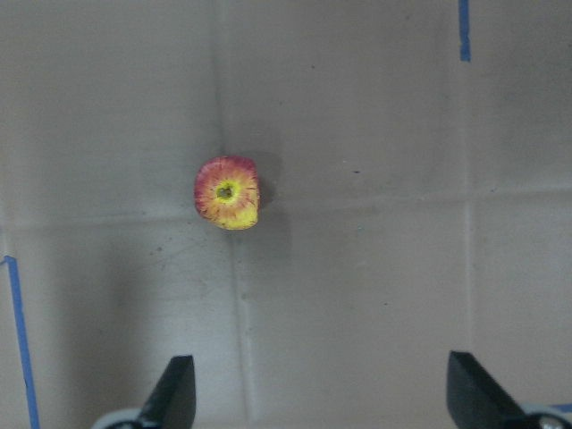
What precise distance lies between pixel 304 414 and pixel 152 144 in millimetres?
327

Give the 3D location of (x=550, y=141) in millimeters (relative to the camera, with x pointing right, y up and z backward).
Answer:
(267, 75, -417)

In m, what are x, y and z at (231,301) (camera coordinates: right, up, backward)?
(-0.058, -0.090, -0.436)

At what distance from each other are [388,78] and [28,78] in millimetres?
362

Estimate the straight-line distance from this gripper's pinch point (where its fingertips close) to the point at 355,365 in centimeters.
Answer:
30.5

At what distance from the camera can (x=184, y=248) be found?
0.431 m

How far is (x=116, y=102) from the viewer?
1.370 ft

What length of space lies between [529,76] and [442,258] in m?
0.201

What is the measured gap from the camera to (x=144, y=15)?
1.344 ft

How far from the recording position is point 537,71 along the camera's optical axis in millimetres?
411

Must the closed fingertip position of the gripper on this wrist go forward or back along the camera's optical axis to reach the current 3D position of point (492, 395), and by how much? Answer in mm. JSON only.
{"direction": "back", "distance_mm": 45}

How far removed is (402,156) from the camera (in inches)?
16.55

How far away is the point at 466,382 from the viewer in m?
0.129

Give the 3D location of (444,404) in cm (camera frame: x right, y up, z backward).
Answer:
(16.9, -20.3, -44.5)

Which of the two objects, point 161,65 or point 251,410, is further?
point 251,410

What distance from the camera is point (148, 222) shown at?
42.9 centimetres

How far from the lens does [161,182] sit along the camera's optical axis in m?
0.425

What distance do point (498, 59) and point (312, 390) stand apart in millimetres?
389

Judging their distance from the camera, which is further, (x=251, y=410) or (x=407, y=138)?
(x=251, y=410)

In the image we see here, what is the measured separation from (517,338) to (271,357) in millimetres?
261

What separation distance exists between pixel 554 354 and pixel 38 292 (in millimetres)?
551

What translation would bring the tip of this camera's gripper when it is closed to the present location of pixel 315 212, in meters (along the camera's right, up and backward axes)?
(0.016, 0.061, -0.266)

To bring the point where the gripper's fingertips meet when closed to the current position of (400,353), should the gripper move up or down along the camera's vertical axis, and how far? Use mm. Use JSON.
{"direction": "down", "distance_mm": 88}

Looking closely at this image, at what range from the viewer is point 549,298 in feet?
1.422
